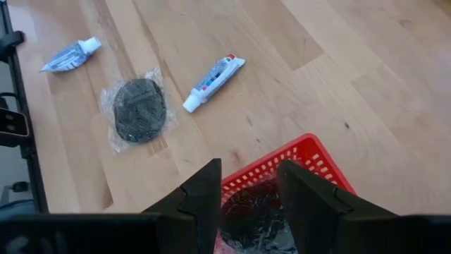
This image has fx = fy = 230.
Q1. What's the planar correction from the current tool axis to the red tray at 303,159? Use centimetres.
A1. Right: 6.9 centimetres, then down: 5.7 centimetres

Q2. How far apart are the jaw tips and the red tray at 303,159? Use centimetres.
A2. Approximately 14.8 centimetres

